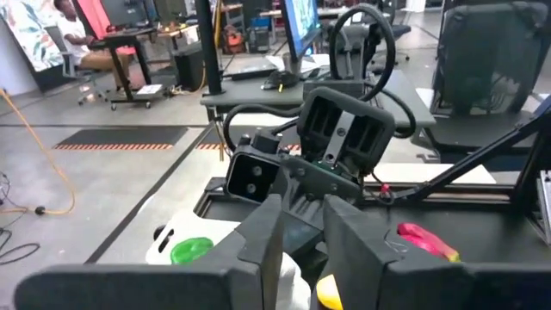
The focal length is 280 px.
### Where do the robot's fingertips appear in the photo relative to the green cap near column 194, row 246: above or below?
above

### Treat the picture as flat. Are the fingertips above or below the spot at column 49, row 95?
below

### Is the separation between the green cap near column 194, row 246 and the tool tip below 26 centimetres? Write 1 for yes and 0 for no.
0

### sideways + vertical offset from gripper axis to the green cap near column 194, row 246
16.3 centimetres to the left, 26.8 centimetres down

